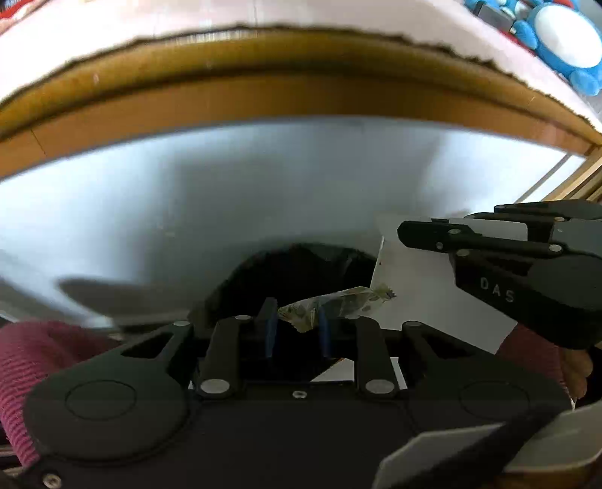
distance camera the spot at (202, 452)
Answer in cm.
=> Roughly 3.8 centimeters from the viewpoint.
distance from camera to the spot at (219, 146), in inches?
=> About 8.3 inches.
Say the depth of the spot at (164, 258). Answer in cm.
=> 33.0 centimeters from the camera.
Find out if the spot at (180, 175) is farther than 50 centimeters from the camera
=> No
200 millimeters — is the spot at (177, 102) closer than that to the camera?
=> Yes
